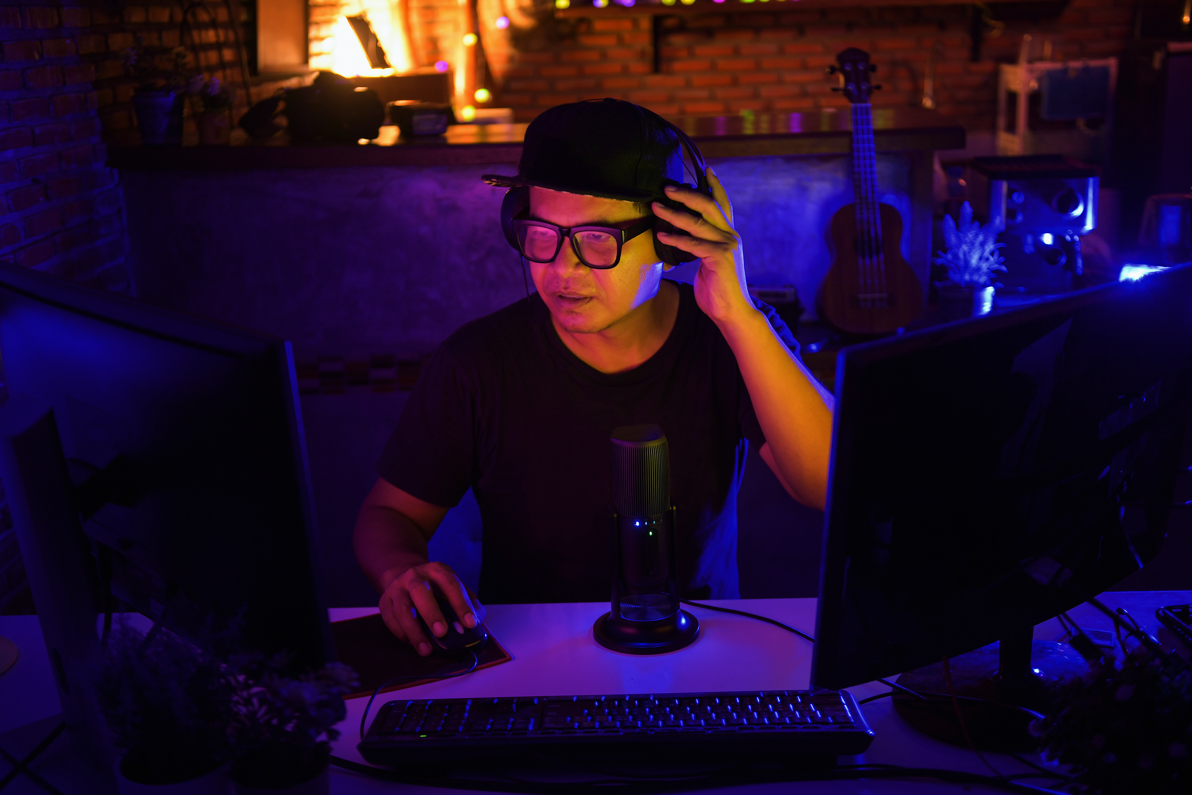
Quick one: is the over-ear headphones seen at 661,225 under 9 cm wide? No
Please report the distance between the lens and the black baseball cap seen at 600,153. Maybe 1.490 m.
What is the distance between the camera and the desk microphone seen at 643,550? I'd estimate 1.389 m.
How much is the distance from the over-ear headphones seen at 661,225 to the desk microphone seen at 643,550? I get 0.368 m.
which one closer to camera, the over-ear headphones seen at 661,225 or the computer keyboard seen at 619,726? The computer keyboard is closer to the camera.
